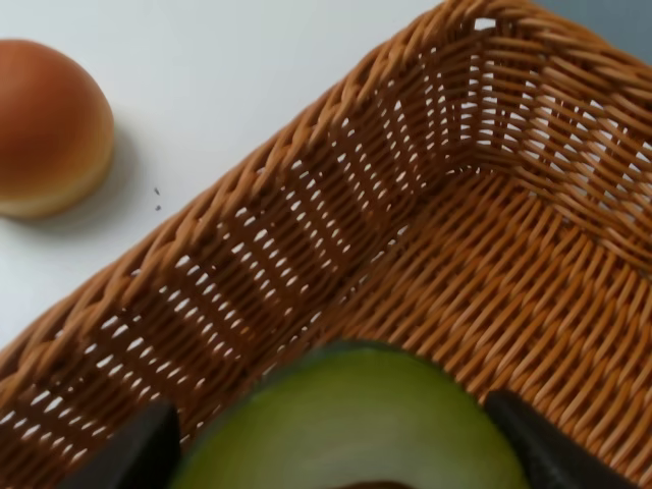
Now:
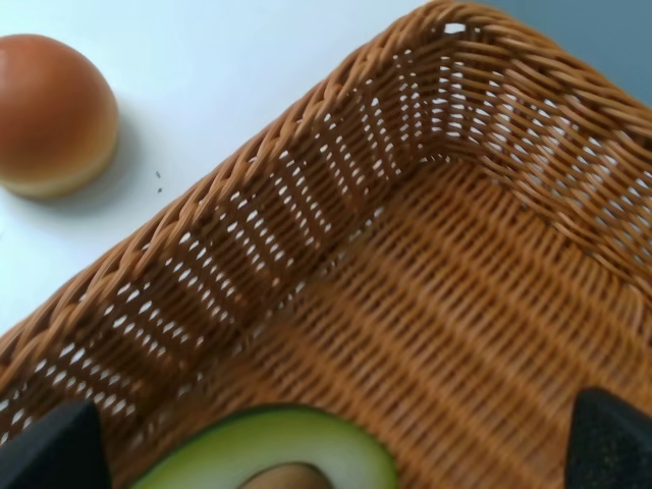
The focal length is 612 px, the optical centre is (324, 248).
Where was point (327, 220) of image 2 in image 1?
[346, 240]
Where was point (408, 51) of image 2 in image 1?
[433, 49]
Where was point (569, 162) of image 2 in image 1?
[620, 170]
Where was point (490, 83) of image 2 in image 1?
[526, 83]
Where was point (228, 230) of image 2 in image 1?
[233, 252]
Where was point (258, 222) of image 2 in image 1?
[267, 242]
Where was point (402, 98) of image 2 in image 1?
[428, 102]
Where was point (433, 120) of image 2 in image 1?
[462, 127]
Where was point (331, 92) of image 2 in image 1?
[350, 93]
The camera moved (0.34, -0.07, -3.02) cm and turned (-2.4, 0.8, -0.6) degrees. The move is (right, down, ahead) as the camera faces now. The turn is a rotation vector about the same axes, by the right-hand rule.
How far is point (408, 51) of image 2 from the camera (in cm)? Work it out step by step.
Same point in image 1: (433, 49)
Lens distortion: small
Corrected for the turn = (433, 49) rotated by (2.4, -0.8, 0.6) degrees = (428, 22)
Shift in y = 22 − 51 = -29 px
Pixels from centre = 22 − 248 = -226 px
Depth = (focal length × move down − pixels from centre × move ahead) / shift = (612 × (-0.07) − (-226) × (-3.02)) / (-29) = (-42.84 − 682.52) / (-29) = -725.36 / (-29) = 25.0 cm
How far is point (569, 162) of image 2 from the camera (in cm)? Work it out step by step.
Same point in image 1: (620, 170)
Lens distortion: small
Corrected for the turn = (620, 170) rotated by (2.4, -0.8, 0.6) degrees = (612, 147)
Shift in x = 612 − 569 = 43 px
Pixels from centre = 612 − 324 = 288 px
Depth = (focal length × move right − pixels from centre × move ahead) / shift = (612 × 0.34 − 288 × (-3.02)) / 43 = (208.08 − (-869.76)) / 43 = 1077.84 / 43 = 25.1 cm
